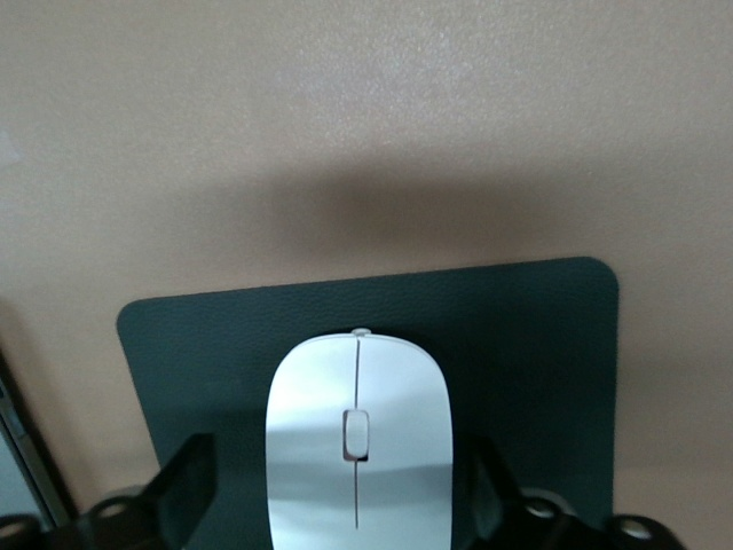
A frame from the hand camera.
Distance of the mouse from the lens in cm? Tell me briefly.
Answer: About 14 centimetres from the camera.
